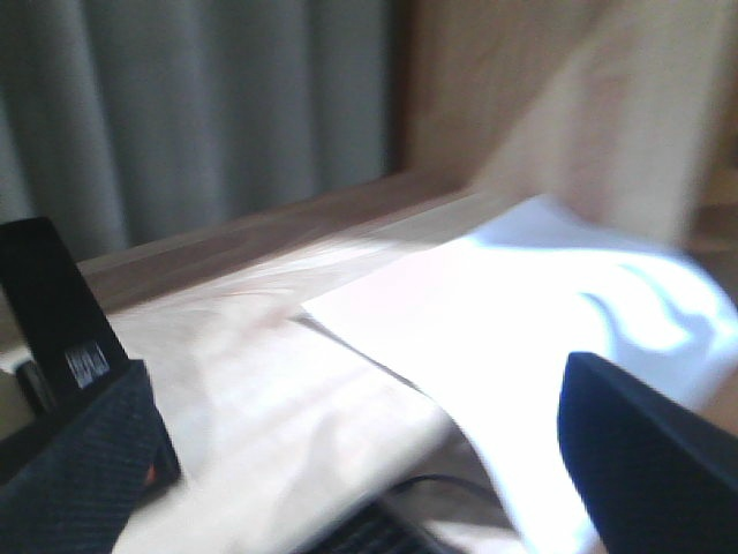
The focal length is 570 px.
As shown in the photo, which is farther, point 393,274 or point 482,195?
point 482,195

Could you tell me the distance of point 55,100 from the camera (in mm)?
497

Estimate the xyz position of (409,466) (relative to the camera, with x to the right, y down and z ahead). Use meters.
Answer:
(0.026, 0.103, 0.274)

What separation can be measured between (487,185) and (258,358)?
1.132 feet

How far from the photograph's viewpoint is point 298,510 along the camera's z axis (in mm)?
244

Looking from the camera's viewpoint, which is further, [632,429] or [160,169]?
[160,169]

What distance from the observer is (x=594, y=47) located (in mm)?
468

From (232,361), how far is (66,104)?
12.20 inches

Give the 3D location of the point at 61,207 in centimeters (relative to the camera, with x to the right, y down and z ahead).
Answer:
(-26.7, -3.9, 52.6)

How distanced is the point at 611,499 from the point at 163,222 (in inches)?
22.17

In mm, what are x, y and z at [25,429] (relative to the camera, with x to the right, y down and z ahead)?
(-46, 25, 81)

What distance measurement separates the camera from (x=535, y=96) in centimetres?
52.7

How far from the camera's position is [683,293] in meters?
0.453

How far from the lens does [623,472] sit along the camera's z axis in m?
0.087

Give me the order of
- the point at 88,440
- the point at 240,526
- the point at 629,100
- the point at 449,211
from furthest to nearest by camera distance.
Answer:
1. the point at 449,211
2. the point at 629,100
3. the point at 240,526
4. the point at 88,440

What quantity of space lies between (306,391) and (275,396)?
0.017 meters

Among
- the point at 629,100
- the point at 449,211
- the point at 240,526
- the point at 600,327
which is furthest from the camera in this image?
the point at 449,211

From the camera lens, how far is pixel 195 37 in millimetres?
550

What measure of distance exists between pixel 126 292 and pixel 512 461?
0.900 ft

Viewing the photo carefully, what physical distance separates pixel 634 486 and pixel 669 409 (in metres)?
0.012

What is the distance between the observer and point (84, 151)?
1.696 feet

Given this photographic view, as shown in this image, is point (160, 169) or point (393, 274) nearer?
point (393, 274)

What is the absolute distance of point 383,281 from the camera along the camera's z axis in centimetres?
41.7
